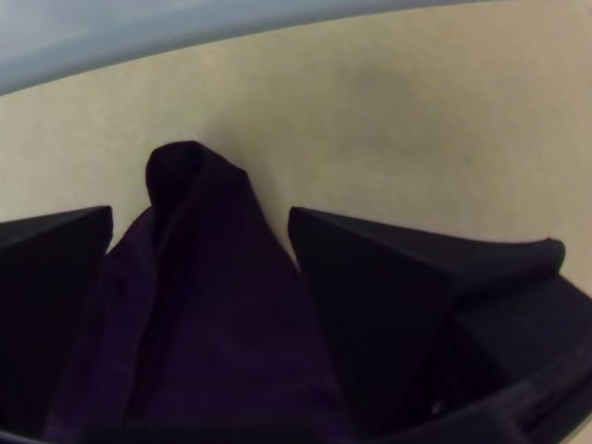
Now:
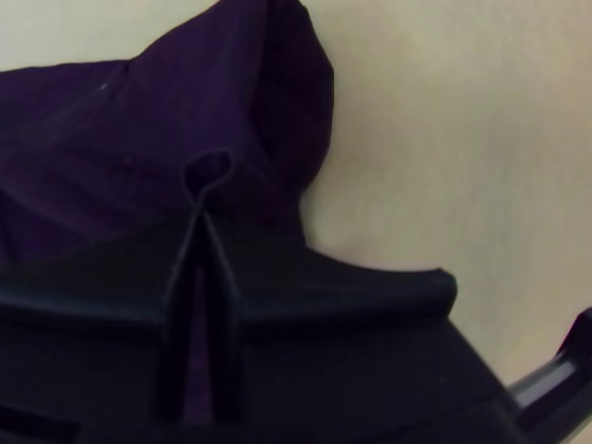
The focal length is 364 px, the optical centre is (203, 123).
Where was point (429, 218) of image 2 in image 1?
out of view
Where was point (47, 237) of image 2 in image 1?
out of view
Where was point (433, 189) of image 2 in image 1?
out of view
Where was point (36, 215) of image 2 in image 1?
out of view
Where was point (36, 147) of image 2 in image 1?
out of view
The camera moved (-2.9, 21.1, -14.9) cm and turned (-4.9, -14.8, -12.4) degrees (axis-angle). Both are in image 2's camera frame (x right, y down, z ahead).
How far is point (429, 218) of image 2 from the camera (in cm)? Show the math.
In image 1: out of view, so can't triangulate
Estimated depth ≈ 20.2 cm
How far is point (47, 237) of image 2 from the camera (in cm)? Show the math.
In image 1: out of view, so can't triangulate
Estimated depth ≈ 25.6 cm
